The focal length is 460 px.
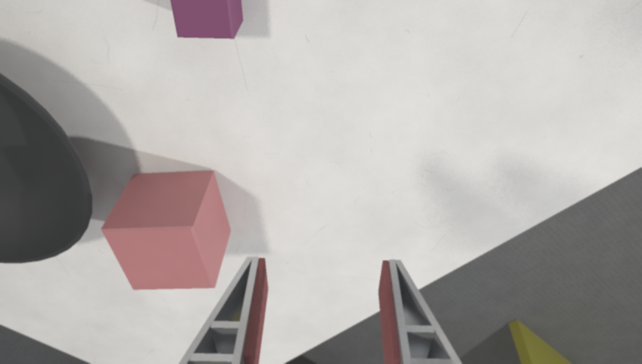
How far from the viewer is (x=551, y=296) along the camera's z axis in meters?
1.397

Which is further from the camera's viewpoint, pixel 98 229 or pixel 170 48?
pixel 98 229

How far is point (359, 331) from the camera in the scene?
5.087ft

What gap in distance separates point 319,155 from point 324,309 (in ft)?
0.507

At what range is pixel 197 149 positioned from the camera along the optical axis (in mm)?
281

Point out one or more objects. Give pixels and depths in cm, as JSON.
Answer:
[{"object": "block", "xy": [169, 230], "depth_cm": 25.1}, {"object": "cube", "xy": [207, 18], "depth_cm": 20.4}]

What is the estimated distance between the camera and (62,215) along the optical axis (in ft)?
0.976

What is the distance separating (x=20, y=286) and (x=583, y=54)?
1.417ft

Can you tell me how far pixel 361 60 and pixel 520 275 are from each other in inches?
50.55

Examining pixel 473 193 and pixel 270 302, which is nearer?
pixel 473 193

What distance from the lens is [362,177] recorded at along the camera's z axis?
0.948ft

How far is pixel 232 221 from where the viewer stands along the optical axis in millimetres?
318

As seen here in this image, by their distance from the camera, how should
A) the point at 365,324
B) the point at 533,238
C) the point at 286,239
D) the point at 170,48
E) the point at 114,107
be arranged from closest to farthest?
1. the point at 170,48
2. the point at 114,107
3. the point at 286,239
4. the point at 533,238
5. the point at 365,324

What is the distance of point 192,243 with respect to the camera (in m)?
0.257

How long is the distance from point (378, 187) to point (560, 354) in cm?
163.0

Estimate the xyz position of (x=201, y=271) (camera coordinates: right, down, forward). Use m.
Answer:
(-0.071, 0.053, 0.271)

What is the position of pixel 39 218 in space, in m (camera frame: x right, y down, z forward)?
(-0.188, 0.024, 0.305)

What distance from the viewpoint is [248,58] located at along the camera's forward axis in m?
0.243
